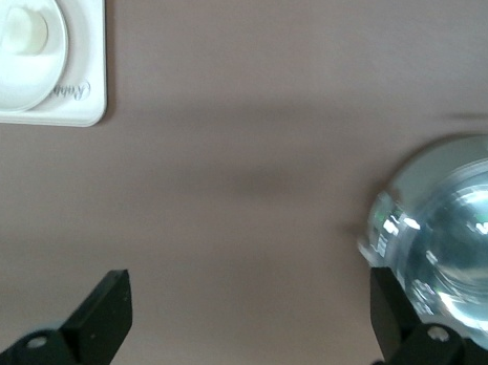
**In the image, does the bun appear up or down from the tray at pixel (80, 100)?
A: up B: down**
A

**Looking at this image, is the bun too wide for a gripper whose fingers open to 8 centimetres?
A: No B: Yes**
A

